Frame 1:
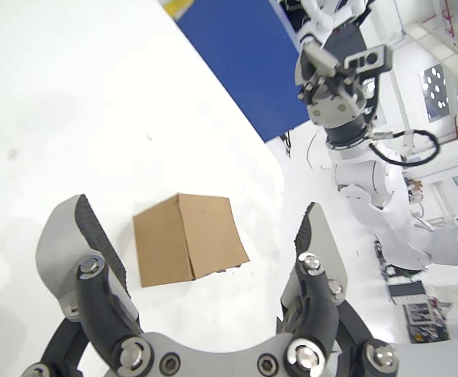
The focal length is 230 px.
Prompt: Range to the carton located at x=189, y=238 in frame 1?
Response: Roughly 201 mm from the viewpoint.

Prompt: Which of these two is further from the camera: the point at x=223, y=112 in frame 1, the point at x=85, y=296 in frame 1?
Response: The point at x=223, y=112 in frame 1, by depth.

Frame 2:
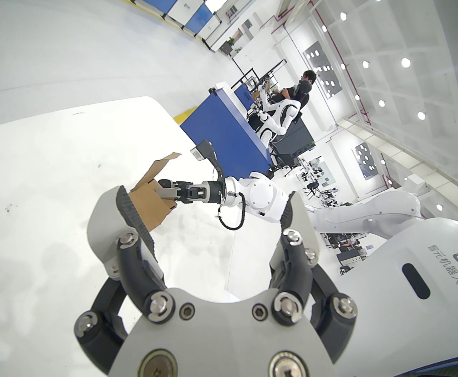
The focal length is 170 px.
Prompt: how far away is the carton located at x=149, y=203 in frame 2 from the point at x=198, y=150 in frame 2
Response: It comes to 155 mm.

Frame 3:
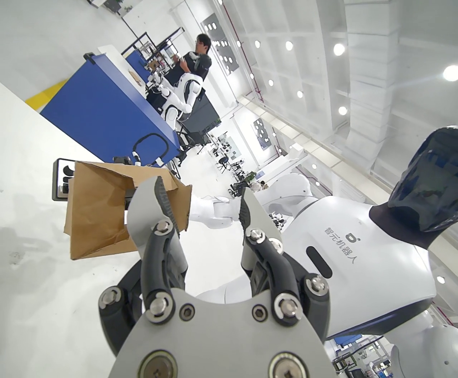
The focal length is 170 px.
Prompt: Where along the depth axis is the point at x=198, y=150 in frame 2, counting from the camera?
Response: Depth: 378 mm.

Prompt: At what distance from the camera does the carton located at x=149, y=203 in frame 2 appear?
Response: The carton located at x=149, y=203 in frame 2 sits about 360 mm away.

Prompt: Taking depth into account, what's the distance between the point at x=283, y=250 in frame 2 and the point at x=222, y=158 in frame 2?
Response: It's about 1146 mm.

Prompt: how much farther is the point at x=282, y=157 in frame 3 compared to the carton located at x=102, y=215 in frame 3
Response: I'd say 6160 mm.

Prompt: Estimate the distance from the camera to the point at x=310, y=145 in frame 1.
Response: 4064 mm or so.

